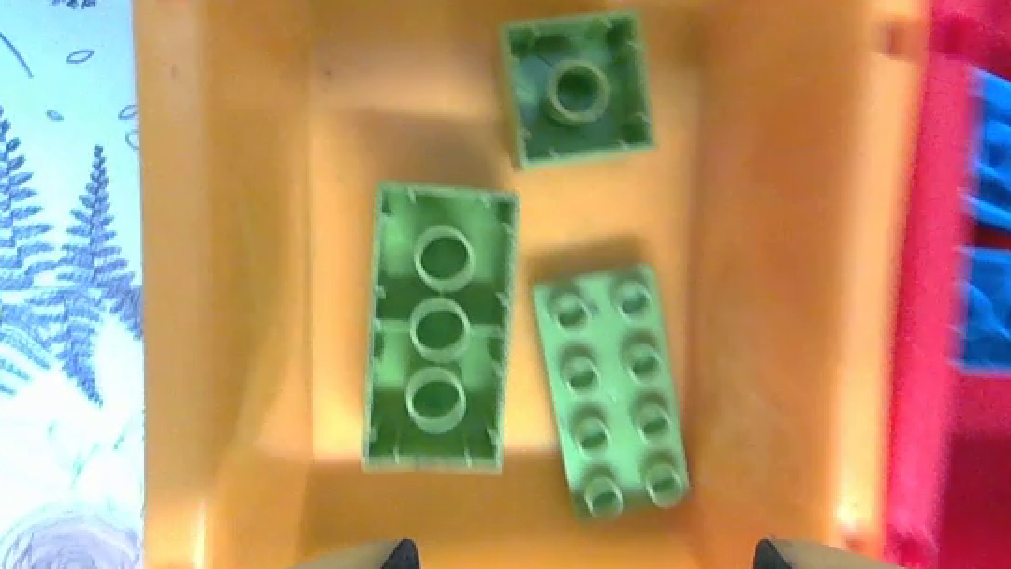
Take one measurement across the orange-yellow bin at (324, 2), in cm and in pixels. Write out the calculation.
Real span ≈ 11.7 cm
Edges: (145, 266), (893, 266)
Span in the image = 893 - 145 = 748 px
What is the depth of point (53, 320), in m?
0.17
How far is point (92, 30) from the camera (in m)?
0.17
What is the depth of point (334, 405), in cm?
18.5
